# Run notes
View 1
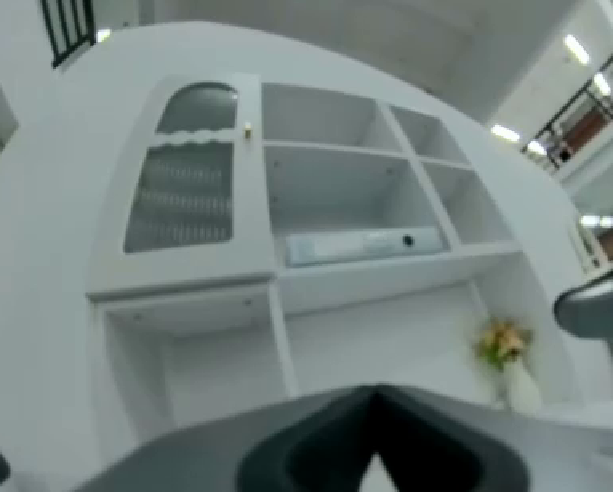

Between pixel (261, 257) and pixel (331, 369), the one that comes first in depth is pixel (261, 257).
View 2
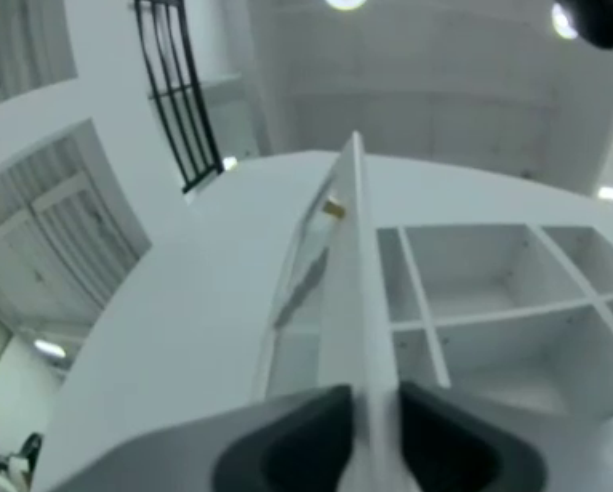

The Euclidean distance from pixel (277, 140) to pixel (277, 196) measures 2407 millimetres.
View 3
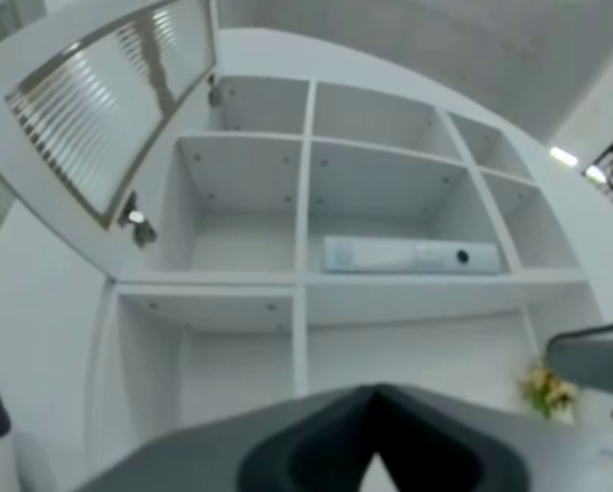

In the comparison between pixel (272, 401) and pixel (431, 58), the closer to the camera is pixel (272, 401).
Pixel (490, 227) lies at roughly 412 millimetres from the camera.
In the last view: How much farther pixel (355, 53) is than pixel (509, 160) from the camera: 993 millimetres.
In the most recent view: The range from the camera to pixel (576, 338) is 72 millimetres.
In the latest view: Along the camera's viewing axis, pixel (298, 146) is 504 millimetres out.
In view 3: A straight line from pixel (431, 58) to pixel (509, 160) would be 3993 millimetres long.
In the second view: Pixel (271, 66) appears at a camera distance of 3166 millimetres.
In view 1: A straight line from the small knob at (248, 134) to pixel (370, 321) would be 530 millimetres long.
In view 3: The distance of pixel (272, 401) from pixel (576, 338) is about 494 millimetres.
